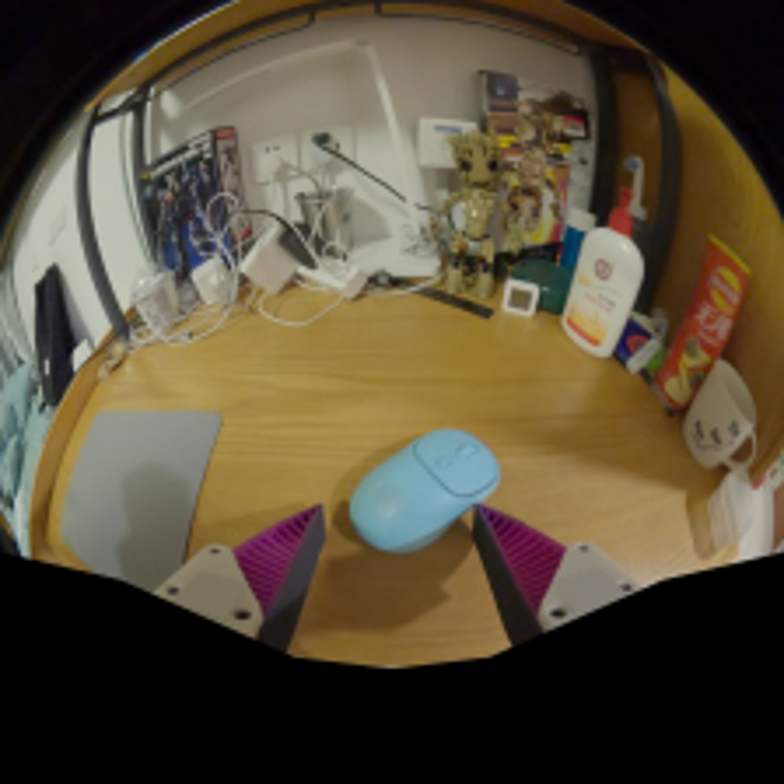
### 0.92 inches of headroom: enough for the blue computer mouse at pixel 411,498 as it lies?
No.

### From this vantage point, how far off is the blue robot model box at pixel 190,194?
13.5 inches.

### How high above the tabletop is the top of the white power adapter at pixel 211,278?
2.4 inches.

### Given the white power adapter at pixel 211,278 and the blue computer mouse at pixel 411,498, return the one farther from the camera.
The white power adapter.

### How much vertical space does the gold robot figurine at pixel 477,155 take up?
8.6 inches.

